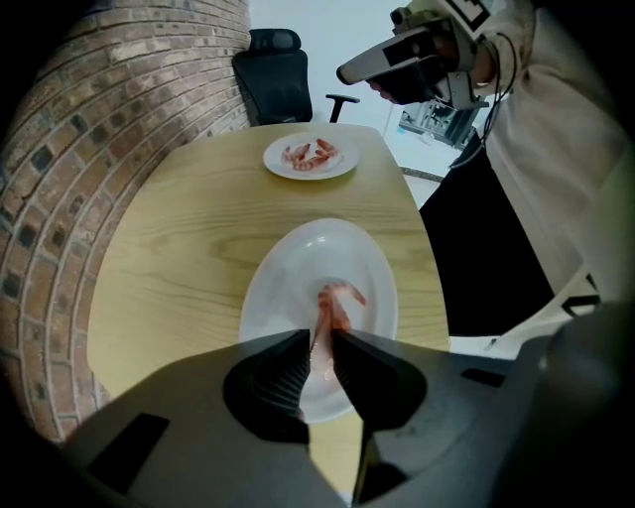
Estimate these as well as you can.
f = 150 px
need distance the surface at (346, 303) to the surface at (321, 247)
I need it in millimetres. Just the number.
58
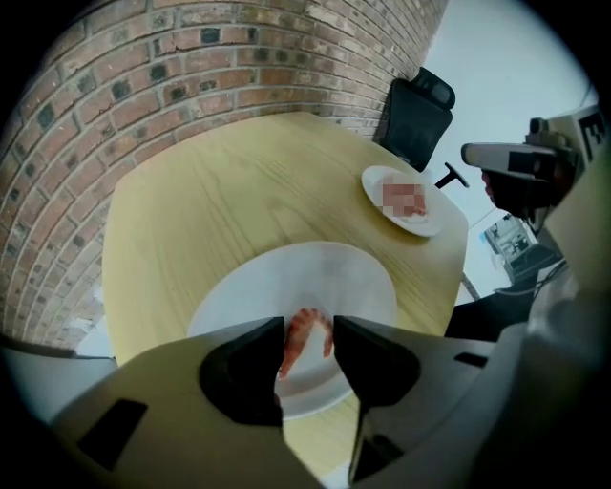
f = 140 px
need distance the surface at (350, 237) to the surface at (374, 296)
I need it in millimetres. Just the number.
69
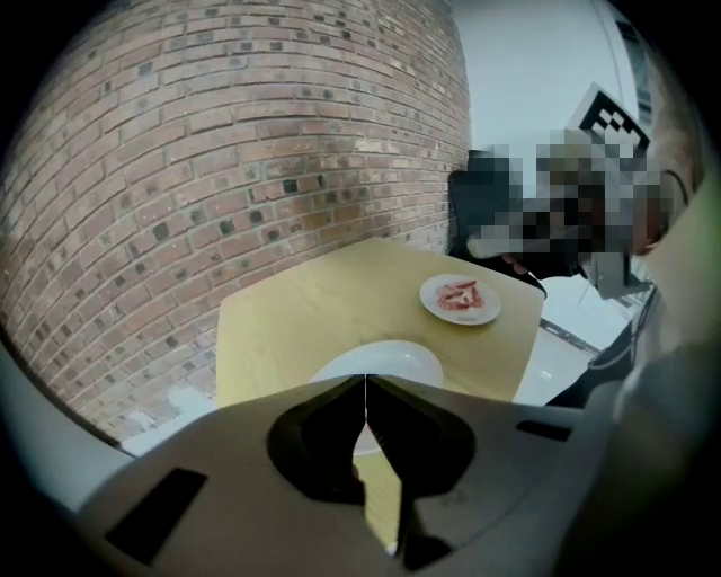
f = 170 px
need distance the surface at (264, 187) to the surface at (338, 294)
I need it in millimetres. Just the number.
372
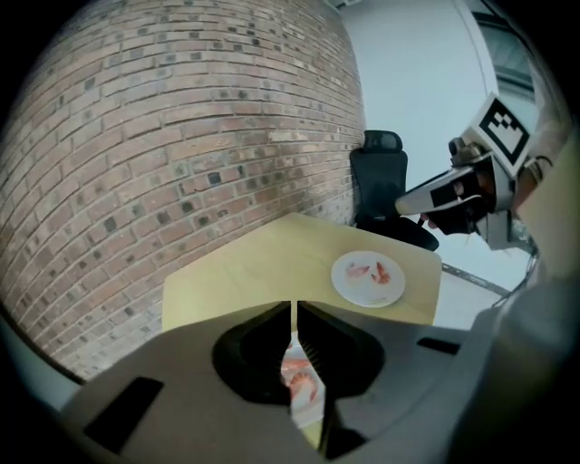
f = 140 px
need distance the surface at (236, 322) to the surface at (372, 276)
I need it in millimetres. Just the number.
281
